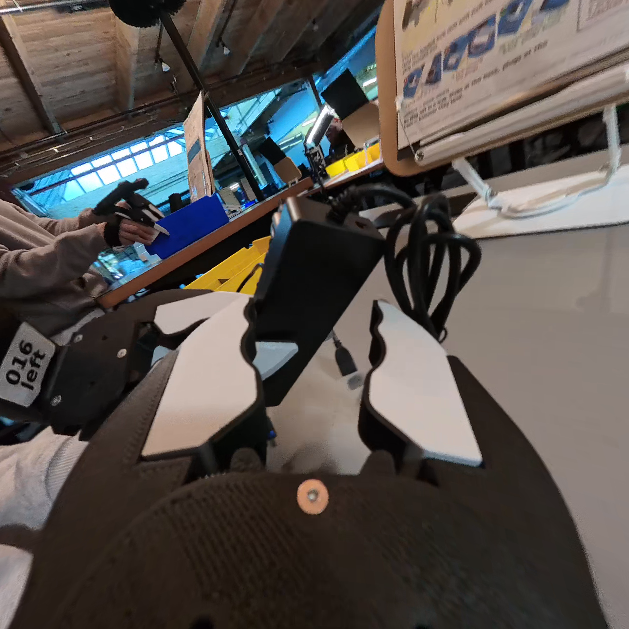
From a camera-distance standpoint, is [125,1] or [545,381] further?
[125,1]

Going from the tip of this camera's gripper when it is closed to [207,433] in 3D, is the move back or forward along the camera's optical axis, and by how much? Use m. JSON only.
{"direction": "back", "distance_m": 0.081}

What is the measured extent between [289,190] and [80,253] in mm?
625

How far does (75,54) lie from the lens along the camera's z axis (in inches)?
135.77

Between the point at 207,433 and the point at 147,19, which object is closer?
the point at 207,433

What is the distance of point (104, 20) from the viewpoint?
3.225m

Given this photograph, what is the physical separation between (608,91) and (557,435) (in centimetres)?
29.1

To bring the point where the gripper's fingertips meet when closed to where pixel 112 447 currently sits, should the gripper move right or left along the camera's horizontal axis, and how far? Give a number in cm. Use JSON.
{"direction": "left", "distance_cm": 4.7}

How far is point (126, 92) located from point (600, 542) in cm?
651.0

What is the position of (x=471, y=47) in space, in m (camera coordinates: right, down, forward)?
(0.175, -0.298, 0.294)

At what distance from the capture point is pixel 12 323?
0.138 metres

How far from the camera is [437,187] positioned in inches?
72.76

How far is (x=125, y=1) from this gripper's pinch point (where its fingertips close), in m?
2.014

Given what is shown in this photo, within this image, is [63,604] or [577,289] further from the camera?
[577,289]

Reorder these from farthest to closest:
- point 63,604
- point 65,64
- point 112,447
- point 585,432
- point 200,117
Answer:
point 65,64
point 200,117
point 585,432
point 112,447
point 63,604

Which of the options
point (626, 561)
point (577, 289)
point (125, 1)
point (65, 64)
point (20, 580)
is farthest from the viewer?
point (65, 64)

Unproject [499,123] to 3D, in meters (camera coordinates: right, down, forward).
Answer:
(0.198, -0.203, 0.282)

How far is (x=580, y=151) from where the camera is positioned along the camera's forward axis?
1.776 meters

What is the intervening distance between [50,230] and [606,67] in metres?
1.245

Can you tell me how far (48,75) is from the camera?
350.9cm

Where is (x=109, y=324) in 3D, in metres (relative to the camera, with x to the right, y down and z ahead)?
(-0.137, 0.006, 0.176)

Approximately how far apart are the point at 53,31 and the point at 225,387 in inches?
206.73

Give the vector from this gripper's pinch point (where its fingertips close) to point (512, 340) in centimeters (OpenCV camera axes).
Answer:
(17.2, 3.0, 8.2)

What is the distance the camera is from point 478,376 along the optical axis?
21.6 centimetres

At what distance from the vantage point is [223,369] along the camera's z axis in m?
0.084

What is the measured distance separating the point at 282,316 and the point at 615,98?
356mm

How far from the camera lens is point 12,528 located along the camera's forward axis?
234mm
